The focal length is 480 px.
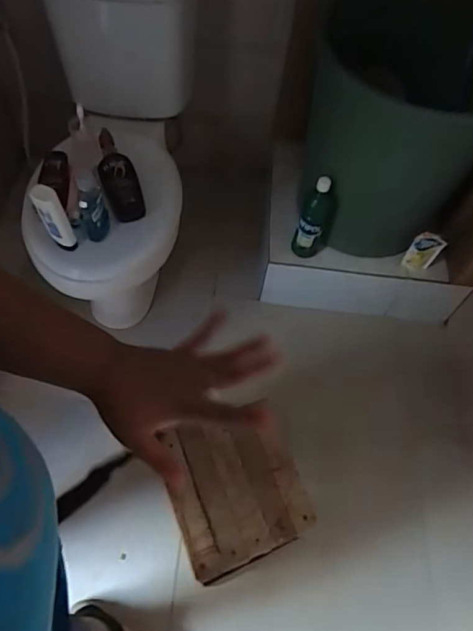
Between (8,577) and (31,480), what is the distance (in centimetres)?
4.7

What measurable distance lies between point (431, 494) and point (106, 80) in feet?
4.418

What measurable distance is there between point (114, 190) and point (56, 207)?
216mm

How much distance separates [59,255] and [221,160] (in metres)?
0.735

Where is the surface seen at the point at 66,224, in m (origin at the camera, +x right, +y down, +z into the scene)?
(-0.340, -0.181, 0.958)

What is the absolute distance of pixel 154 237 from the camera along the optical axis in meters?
1.056

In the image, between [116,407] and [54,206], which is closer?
[116,407]

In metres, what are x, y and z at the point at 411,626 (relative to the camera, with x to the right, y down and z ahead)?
(0.396, 0.702, 1.076)

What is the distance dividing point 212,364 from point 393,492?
3.192ft

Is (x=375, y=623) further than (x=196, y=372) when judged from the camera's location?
Yes

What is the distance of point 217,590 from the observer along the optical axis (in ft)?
3.672

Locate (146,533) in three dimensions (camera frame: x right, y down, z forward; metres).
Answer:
(-0.209, 0.507, 1.111)

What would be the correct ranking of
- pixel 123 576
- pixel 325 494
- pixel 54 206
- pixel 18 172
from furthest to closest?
pixel 18 172 > pixel 325 494 > pixel 123 576 > pixel 54 206

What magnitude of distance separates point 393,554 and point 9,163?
1.647 m

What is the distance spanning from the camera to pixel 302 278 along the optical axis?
4.529 feet

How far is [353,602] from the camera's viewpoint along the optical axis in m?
1.118

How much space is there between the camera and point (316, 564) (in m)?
1.168

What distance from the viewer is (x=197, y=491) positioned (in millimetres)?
1003

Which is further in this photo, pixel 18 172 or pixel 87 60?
pixel 18 172

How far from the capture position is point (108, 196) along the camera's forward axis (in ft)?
3.494

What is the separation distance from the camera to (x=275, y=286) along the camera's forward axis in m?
1.422

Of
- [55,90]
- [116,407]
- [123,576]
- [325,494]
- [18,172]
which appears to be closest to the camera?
[116,407]

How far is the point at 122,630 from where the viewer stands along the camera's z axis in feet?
3.136
